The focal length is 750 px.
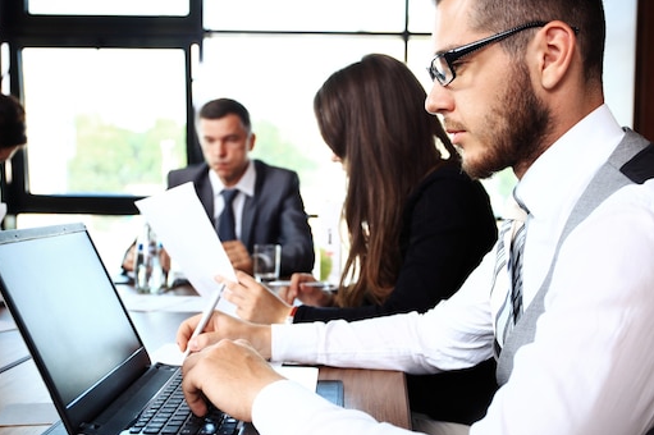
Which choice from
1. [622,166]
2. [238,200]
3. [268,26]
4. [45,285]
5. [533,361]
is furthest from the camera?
[268,26]

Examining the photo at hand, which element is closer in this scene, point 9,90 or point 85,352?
point 85,352

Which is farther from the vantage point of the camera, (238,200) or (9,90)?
(9,90)

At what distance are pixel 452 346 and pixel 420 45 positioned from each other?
3.38m

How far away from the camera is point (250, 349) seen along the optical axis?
3.33ft

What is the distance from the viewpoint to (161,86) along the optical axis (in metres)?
4.66

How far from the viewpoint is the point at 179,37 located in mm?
4603

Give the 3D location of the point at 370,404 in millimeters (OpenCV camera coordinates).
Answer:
(67, 289, 1148)

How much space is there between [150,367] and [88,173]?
369 centimetres

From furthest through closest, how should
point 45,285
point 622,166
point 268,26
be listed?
1. point 268,26
2. point 45,285
3. point 622,166

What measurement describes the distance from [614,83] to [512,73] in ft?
12.1

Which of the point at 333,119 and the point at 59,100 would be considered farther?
the point at 59,100

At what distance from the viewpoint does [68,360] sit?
1.00 m

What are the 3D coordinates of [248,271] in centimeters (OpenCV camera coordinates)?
(-28, 19, 268)

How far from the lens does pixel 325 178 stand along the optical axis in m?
4.71

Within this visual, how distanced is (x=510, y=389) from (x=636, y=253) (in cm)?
18

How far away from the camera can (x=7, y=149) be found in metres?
2.72

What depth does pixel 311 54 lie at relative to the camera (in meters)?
4.60

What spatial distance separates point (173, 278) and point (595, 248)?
2087 mm

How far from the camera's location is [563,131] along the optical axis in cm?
105

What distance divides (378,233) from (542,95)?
99cm

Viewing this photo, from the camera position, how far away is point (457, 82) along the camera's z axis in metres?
1.08

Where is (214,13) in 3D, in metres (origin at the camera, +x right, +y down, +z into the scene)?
(-0.68, -1.24, 4.64)
